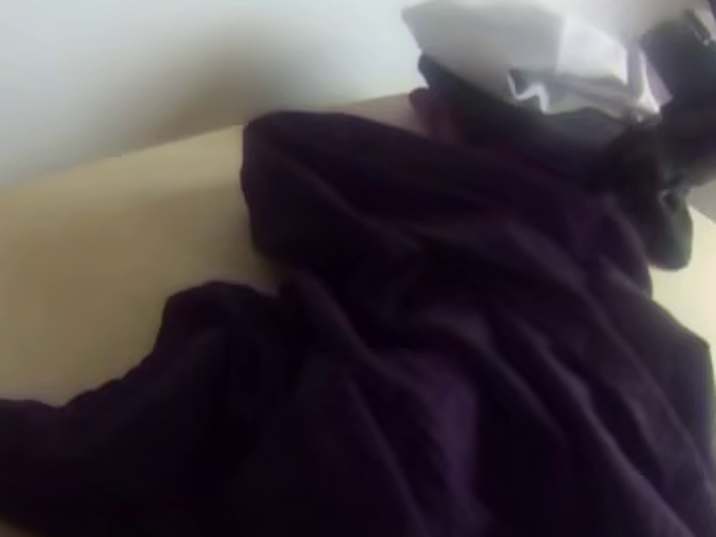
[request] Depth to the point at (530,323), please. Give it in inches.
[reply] about 11.4 in
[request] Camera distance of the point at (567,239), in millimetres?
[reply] about 358 mm
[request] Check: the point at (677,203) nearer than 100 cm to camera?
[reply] yes
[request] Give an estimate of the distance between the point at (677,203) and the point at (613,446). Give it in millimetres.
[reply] about 388 mm
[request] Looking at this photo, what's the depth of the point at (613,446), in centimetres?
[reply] about 24.8 cm
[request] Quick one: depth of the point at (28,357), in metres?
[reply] about 0.319 m
